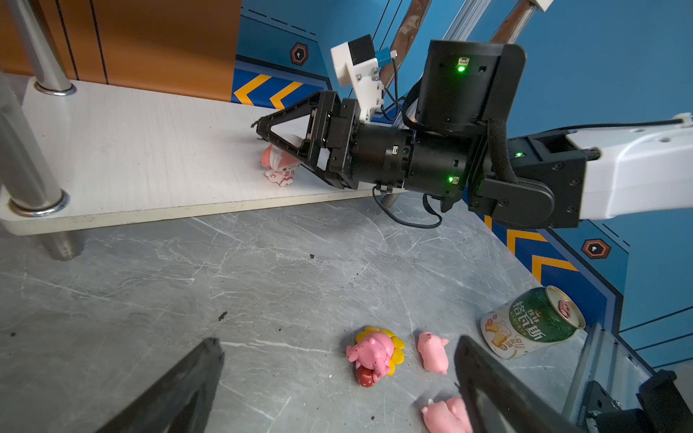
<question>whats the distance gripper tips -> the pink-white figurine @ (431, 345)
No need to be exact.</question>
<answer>27 cm</answer>
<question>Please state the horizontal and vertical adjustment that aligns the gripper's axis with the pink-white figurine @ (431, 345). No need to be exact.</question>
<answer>12 cm to the right, 19 cm down</answer>
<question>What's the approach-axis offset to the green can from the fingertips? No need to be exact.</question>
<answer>16 cm</answer>
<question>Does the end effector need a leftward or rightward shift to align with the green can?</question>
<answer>Right</answer>
